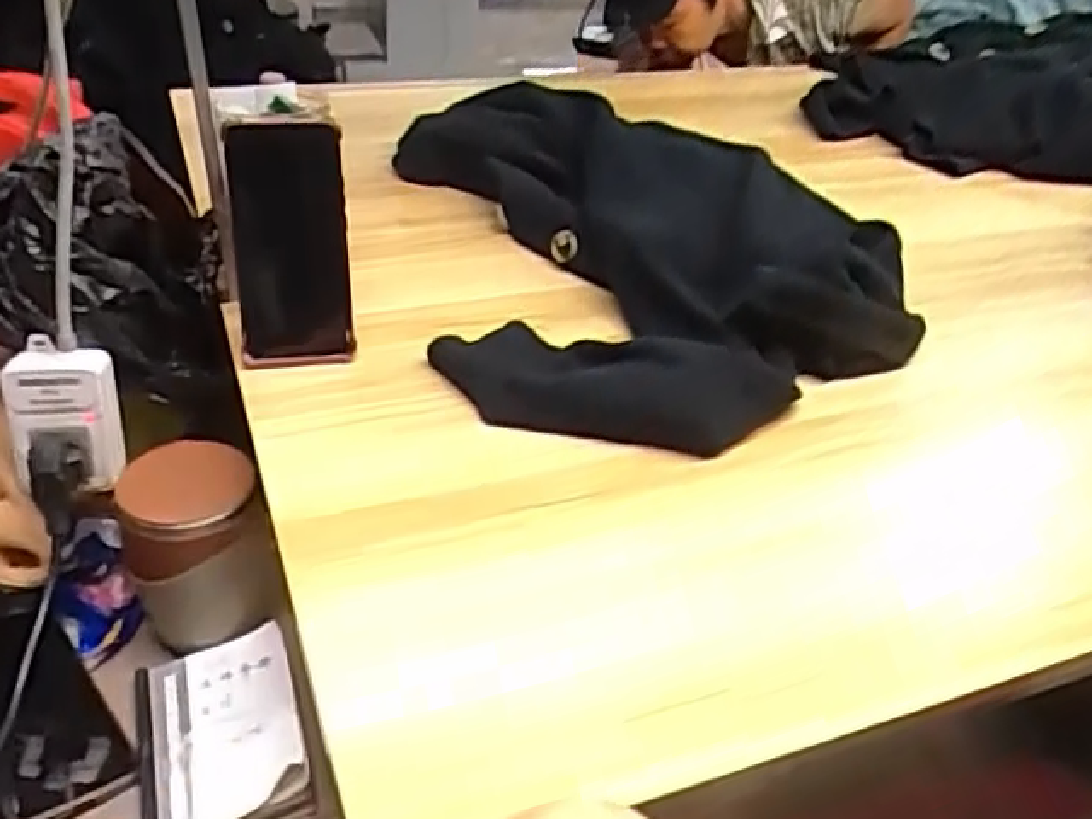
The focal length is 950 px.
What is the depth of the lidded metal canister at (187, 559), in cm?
65.5
